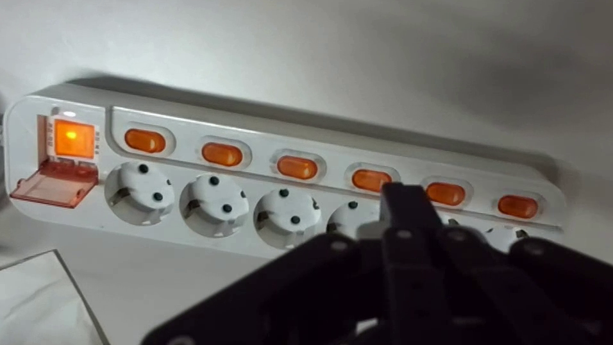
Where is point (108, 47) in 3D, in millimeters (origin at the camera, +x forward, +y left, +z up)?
(279, 116, 73)

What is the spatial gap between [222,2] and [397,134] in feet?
0.424

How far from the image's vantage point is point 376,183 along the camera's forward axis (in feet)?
0.866

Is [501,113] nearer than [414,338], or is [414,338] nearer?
[414,338]

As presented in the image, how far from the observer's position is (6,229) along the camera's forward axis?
1.064 feet

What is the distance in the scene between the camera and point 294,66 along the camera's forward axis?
0.911 feet

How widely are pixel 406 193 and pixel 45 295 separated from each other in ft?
0.960

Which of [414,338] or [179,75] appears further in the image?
[179,75]

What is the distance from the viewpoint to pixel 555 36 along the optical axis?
0.871ft

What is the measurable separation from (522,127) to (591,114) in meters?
0.042

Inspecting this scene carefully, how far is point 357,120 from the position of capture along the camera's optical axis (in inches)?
11.35

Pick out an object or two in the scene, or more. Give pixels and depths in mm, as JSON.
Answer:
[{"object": "lit main switch", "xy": [74, 139], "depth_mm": 263}]

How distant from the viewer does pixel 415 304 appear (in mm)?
92

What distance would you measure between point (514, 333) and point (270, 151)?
0.188 meters

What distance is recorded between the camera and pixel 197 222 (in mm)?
281

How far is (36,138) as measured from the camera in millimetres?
259

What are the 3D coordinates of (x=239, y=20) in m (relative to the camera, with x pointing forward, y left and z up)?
(0.269, 0.038, 0.087)

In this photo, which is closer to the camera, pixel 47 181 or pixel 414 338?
pixel 414 338
